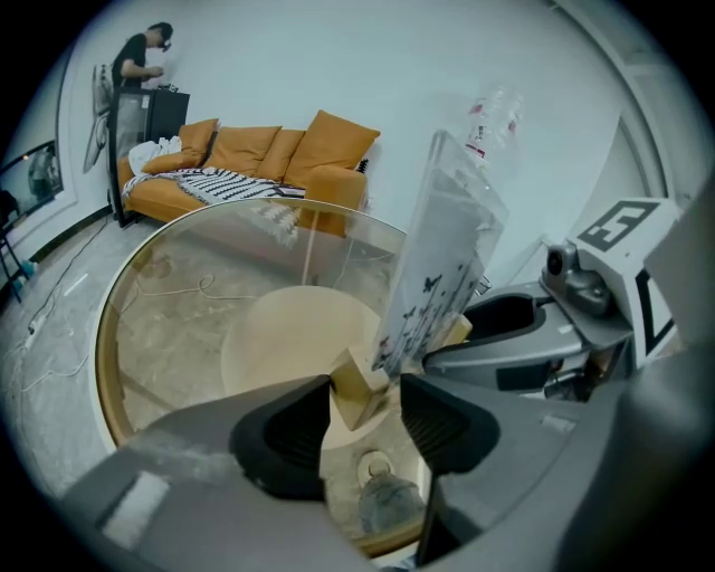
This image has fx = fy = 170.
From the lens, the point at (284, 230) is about 47.0 centimetres away.
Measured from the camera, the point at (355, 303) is 53.0 centimetres away.
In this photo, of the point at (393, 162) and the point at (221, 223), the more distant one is the point at (393, 162).
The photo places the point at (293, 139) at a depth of 70.1 centimetres.
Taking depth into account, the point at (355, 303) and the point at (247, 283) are 32.0 centimetres apart.
